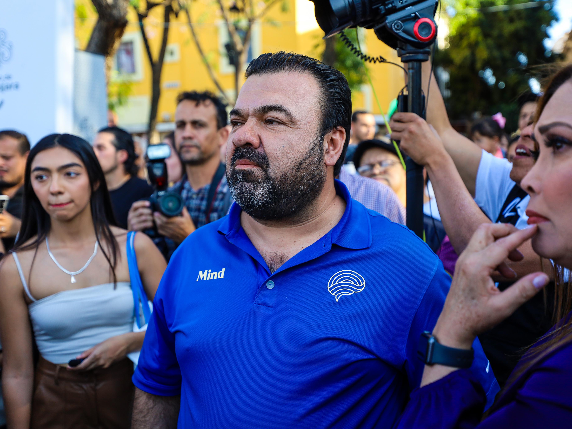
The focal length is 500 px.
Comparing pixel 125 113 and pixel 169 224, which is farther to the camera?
pixel 125 113

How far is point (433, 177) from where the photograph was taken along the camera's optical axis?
2.03 m

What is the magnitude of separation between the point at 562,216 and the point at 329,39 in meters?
7.96

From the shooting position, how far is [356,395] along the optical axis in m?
1.50

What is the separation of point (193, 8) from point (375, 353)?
812 inches

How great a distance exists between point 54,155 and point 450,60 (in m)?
21.7

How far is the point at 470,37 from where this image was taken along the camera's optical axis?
798 inches

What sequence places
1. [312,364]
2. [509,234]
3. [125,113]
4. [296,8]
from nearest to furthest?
1. [509,234]
2. [312,364]
3. [296,8]
4. [125,113]

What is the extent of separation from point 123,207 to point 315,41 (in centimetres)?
1455

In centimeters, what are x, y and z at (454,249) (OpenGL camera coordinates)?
(70, -15, -207)

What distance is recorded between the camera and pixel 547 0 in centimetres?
1440

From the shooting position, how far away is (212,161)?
13.6 feet

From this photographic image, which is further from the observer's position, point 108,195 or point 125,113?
point 125,113

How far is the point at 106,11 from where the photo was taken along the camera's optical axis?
688cm

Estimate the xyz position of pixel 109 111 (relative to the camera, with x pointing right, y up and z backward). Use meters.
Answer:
(-3.90, 2.28, -11.08)

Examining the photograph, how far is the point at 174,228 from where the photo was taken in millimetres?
3345

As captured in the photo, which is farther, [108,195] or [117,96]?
[117,96]

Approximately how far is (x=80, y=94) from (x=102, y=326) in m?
3.40

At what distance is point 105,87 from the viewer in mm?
5736

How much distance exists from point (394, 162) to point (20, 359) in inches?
132

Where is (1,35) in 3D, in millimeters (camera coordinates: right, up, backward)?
(-2670, 1673, -4706)

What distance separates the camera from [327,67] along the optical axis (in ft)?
6.46

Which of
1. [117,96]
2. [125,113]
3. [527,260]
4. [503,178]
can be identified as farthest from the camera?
[125,113]
